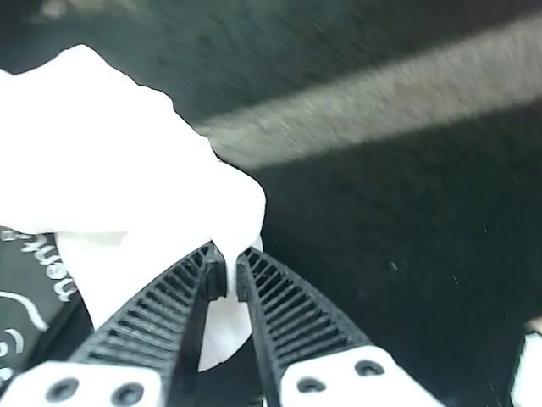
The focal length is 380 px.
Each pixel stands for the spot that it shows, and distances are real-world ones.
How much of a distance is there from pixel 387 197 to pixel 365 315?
0.303 ft

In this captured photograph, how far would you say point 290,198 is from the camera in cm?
30.0

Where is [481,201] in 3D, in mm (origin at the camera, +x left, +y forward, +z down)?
(-167, 294, 3)

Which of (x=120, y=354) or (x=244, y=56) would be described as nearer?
(x=120, y=354)

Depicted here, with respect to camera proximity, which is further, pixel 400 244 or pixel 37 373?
pixel 400 244

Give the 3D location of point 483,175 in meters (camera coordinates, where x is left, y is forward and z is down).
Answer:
(-0.168, 0.293, -0.017)

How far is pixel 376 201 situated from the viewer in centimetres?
29.8

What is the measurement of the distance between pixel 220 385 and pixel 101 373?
25.5 cm

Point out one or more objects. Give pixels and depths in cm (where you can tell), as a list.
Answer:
- dark shirt [26,298]: 28.4 cm
- white shirt [110,162]

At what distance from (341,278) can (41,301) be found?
0.737ft

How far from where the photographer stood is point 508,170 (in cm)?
29.2

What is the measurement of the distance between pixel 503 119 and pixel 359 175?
115mm

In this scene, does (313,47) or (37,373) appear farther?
(313,47)

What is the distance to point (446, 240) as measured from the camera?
11.64 inches

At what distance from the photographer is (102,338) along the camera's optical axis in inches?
3.38

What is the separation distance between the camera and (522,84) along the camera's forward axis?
0.956 ft

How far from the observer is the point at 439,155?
295mm

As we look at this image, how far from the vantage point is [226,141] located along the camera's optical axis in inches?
11.84
